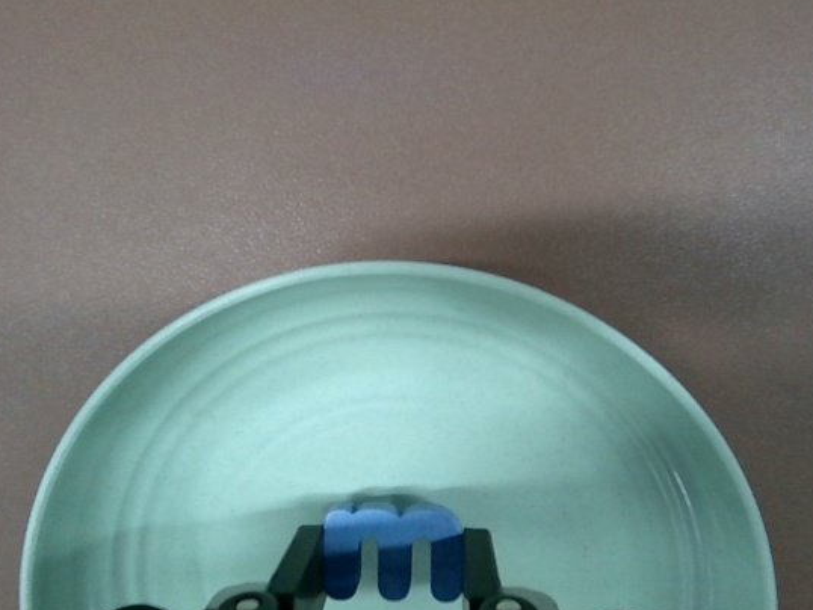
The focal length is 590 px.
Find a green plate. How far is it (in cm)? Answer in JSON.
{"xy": [460, 388], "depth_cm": 16.5}
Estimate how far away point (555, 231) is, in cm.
16.3
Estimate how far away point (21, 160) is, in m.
0.163
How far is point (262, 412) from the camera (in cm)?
16.8
